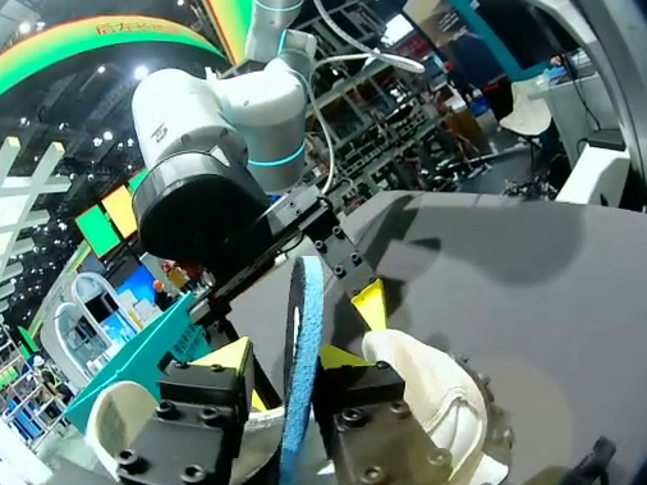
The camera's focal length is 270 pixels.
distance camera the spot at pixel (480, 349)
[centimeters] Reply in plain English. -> The spot at pixel (480, 349) is at a depth of 18 cm.
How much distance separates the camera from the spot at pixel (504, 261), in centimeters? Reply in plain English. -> The estimated depth of the spot at pixel (504, 261) from the camera is 24 cm.
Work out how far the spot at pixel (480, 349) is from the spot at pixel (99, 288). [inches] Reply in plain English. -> The spot at pixel (480, 349) and the spot at pixel (99, 288) are 261 in apart.
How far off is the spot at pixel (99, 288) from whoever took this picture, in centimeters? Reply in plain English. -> The spot at pixel (99, 288) is at a depth of 440 cm.
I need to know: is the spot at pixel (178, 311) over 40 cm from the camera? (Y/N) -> Y
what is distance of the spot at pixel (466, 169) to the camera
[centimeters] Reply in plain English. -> The estimated depth of the spot at pixel (466, 169) from the camera is 253 cm.
